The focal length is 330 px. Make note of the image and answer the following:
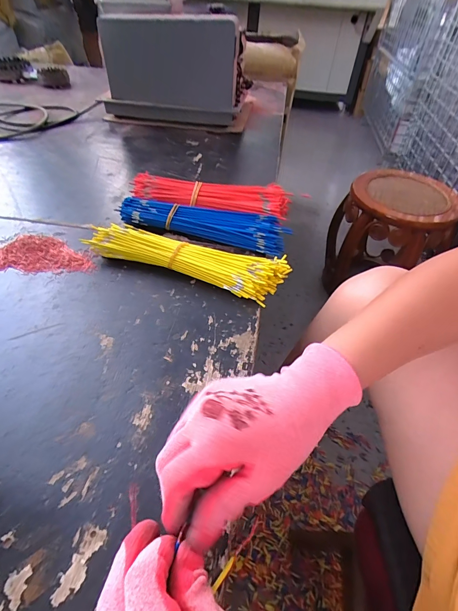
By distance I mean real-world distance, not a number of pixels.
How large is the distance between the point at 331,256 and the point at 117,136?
79.0cm

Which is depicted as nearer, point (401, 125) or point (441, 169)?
point (441, 169)

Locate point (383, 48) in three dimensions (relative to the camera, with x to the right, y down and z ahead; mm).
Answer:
(946, -1573, 2011)

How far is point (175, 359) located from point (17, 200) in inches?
16.90

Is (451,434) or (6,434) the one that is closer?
(6,434)

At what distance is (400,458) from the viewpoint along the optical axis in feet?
1.311

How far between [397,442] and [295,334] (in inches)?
26.59

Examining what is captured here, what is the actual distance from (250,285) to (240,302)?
2.4cm

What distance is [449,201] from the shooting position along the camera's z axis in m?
0.956

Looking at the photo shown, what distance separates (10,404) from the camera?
0.315 metres

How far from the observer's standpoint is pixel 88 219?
525 millimetres

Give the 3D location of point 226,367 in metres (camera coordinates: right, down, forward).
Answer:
(-0.002, 0.064, 0.343)

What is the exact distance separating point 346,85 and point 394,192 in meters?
1.836

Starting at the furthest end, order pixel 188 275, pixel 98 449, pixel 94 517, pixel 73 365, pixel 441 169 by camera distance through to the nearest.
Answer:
pixel 441 169, pixel 188 275, pixel 73 365, pixel 98 449, pixel 94 517

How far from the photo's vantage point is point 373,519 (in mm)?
421

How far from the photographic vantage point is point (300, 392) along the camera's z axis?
0.733 feet

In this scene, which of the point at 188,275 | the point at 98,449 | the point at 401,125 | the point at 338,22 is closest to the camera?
the point at 98,449

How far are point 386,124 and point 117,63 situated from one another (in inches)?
66.14

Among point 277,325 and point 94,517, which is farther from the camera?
point 277,325

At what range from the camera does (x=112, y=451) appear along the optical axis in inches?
11.18

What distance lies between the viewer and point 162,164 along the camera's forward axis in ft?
2.170

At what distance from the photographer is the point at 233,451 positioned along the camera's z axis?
0.635ft

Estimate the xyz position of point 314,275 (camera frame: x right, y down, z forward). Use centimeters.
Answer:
(33.4, -11.6, 128.6)
